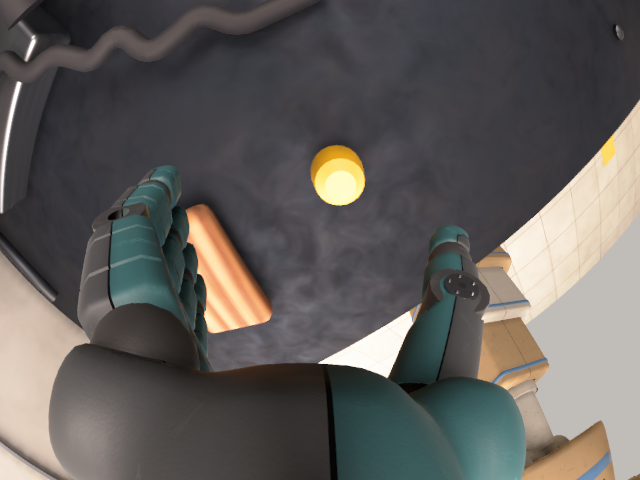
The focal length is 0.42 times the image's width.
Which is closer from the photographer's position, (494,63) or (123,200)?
(123,200)

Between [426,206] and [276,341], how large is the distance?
0.41 m

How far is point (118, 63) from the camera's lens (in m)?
0.25

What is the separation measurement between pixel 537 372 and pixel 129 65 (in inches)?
40.81

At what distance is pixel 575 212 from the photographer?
1207mm

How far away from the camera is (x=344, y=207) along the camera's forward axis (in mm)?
387

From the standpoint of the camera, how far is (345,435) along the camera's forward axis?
23 millimetres

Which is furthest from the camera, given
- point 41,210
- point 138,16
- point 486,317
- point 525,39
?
point 486,317

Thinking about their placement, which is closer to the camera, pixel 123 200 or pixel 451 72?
pixel 123 200

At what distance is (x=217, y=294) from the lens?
0.41 m

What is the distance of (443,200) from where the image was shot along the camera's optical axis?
0.38 meters

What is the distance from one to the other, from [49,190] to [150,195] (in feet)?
1.74

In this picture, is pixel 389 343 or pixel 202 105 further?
pixel 389 343

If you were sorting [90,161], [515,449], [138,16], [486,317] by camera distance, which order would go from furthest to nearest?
[486,317] > [90,161] > [138,16] > [515,449]

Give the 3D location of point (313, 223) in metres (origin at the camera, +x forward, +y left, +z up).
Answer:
(0.400, 0.010, 0.025)

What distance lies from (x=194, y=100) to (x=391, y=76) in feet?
0.84

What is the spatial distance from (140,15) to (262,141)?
10.71 inches

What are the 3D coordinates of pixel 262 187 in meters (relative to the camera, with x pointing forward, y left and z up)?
(0.367, 0.081, 0.074)

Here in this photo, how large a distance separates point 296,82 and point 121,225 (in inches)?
11.53

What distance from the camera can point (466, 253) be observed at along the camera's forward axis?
14.4 centimetres

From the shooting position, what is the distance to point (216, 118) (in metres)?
0.31

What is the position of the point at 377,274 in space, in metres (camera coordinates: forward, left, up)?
(0.457, -0.100, -0.060)

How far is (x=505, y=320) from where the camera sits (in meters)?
0.63
